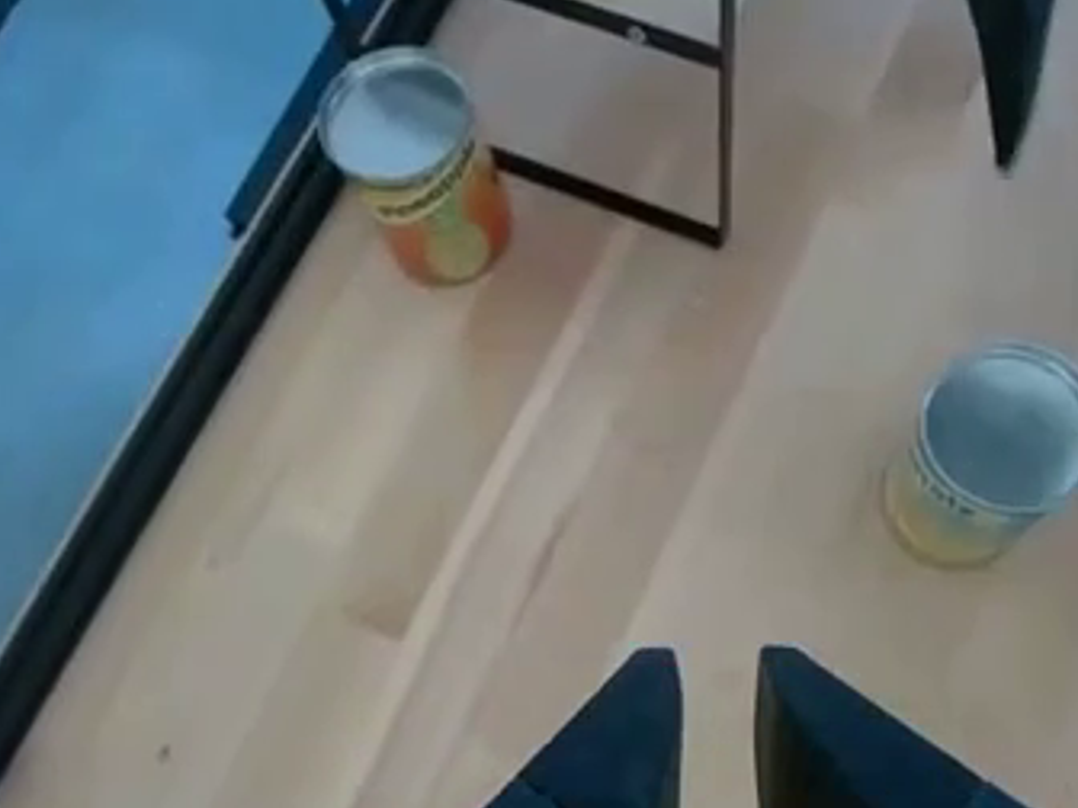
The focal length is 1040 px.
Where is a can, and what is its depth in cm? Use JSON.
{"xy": [399, 142], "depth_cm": 45.1}
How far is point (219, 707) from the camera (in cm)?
48.7
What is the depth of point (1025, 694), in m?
0.455
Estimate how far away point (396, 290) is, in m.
0.539
